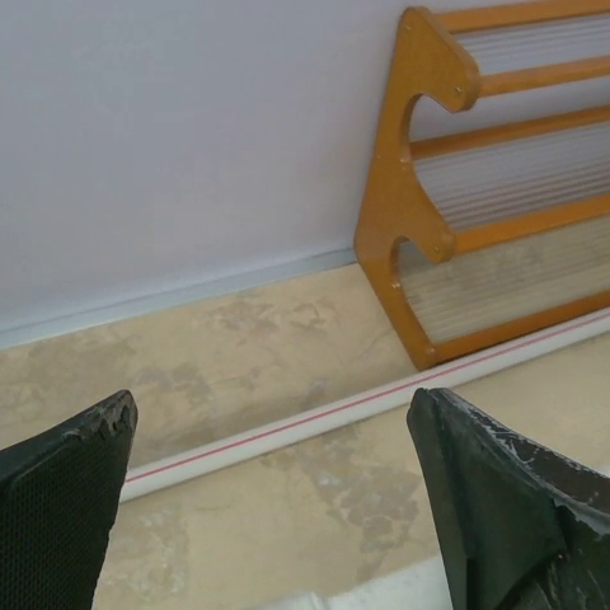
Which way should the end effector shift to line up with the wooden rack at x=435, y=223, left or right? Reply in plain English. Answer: The side of the gripper that the wooden rack is on is the right.
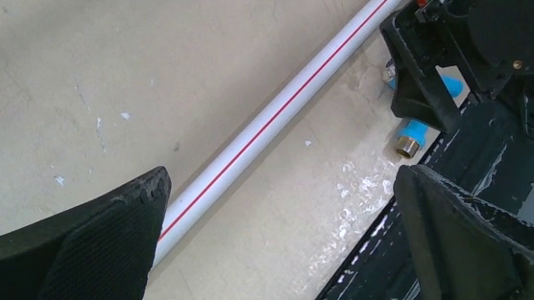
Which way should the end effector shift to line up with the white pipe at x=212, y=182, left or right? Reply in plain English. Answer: The side of the gripper that the white pipe at x=212, y=182 is on is the left.
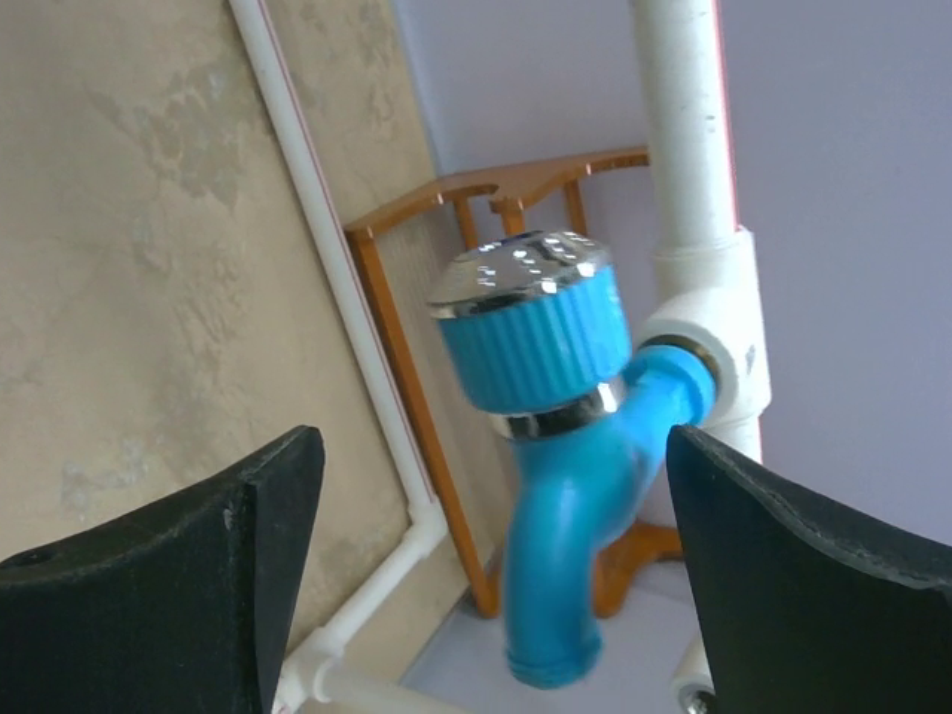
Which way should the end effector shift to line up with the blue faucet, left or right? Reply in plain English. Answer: The side of the gripper that the blue faucet is on is the right.
